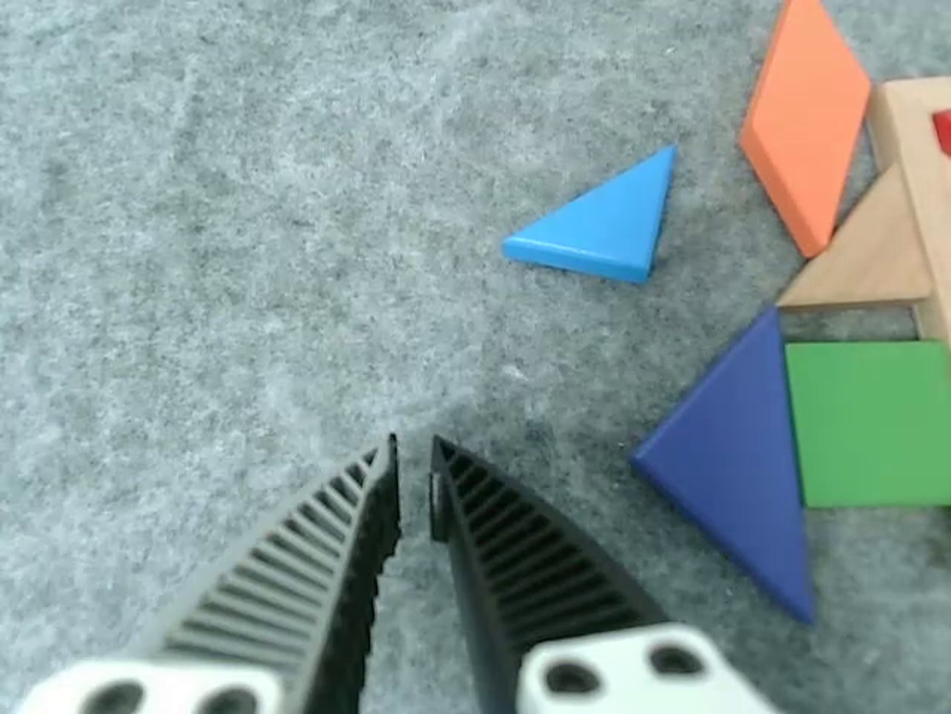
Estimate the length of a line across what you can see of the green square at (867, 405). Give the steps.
True size: about 3.6 cm
Endpoints: (867, 343), (869, 507)
Apparent size = sqrt((869 - 867)^2 + (507 - 343)^2) = 164 px
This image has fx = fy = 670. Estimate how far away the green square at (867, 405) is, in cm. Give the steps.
Depth = focal length * true size / apparent size = 670 * 3.6 / 164 = 14.7 cm
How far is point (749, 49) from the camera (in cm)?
17.7
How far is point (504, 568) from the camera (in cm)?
9.6
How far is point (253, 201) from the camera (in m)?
0.172
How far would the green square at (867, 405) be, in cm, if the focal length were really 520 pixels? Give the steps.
Depth = focal length * true size / apparent size = 520 * 3.6 / 164 = 11.4 cm
